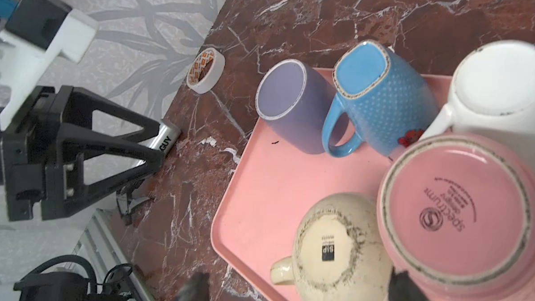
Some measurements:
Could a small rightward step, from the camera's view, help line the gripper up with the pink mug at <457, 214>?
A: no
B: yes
B: yes

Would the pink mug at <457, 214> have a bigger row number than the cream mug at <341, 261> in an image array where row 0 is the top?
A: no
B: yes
A: no

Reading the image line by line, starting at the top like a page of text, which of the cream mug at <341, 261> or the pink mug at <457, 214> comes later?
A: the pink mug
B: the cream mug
B: the cream mug

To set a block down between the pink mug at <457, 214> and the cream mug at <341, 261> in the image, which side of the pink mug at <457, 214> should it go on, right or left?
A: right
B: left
B: left

